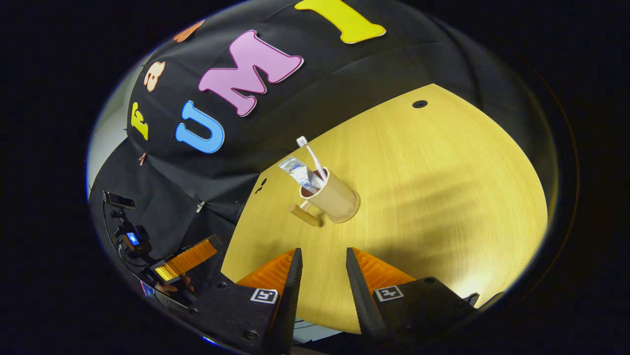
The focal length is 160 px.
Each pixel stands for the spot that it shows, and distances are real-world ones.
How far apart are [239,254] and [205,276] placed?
0.825 meters

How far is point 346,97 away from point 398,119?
22.9cm

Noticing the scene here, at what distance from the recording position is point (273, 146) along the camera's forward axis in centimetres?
74.9

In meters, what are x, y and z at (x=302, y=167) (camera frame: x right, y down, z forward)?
(-0.024, -0.030, 0.298)

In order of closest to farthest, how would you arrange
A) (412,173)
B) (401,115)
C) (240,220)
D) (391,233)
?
(391,233)
(412,173)
(401,115)
(240,220)

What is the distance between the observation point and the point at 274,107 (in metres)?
0.552

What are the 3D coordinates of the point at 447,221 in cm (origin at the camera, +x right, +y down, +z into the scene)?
(19.0, 6.4, 16.3)

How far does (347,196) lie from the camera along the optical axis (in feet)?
1.004

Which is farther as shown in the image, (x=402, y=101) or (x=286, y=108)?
(x=286, y=108)

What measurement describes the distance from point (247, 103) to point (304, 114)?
0.242m

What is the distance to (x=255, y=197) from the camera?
2.613 feet

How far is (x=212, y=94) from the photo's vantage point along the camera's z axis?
454 mm

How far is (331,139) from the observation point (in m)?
0.599

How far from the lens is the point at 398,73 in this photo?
0.372 m

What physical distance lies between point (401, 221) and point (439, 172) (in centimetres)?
12.1

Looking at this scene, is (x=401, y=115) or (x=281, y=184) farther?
(x=281, y=184)

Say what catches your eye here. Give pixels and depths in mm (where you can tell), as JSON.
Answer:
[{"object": "toothbrush", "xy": [309, 152]}, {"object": "cup", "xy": [337, 199], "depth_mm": 292}]

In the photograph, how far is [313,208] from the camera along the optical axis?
412 millimetres
